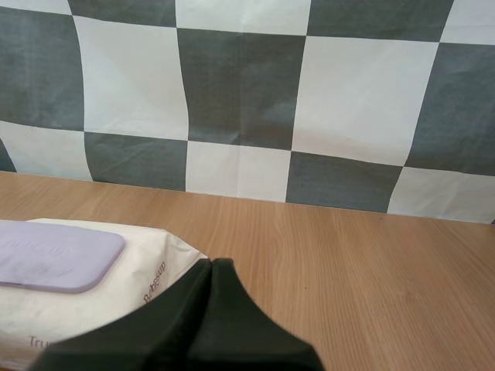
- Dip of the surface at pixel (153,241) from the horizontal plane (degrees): 5°
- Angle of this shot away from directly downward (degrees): 62°
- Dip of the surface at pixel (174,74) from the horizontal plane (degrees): 83°
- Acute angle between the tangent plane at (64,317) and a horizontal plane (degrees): 20°
